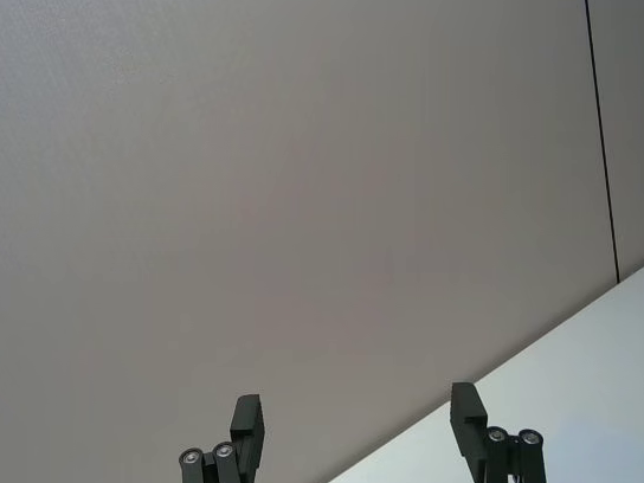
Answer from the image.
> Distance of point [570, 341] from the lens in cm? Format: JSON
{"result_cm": 47.4}
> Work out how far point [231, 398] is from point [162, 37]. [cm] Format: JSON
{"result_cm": 26.5}
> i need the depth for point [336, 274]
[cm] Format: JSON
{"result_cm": 39.3}
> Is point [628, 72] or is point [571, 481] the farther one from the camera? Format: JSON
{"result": "point [628, 72]"}
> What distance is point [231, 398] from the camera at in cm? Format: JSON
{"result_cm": 36.6}
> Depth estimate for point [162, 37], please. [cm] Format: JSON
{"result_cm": 30.2}
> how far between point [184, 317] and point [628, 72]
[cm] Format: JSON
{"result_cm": 54.1}
